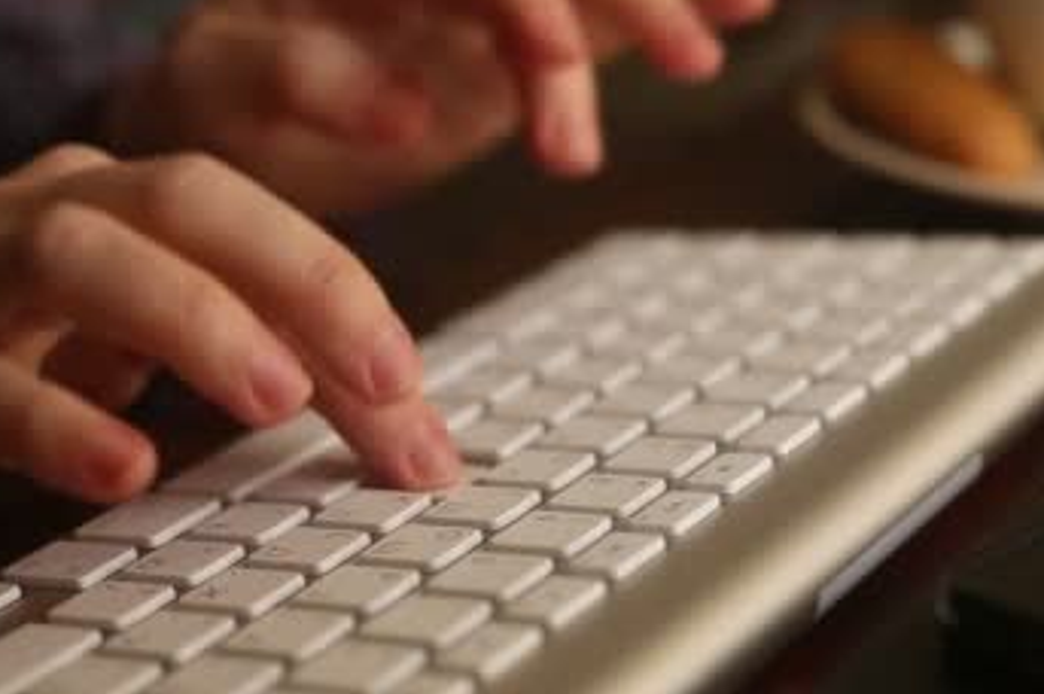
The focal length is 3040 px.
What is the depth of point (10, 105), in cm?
68.4
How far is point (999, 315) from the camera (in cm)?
52.9
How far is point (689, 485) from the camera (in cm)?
46.1
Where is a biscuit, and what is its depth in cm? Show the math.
Pixel: (929, 98)
Endpoints: (832, 44), (1036, 162)
Apparent span = √((1036 − 832)² + (162 − 44)²) = 236 px
True span ≈ 4.9 cm
Distance = focal length × true span ÷ apparent span = 3040 × 4.9 ÷ 236 = 63.1 cm
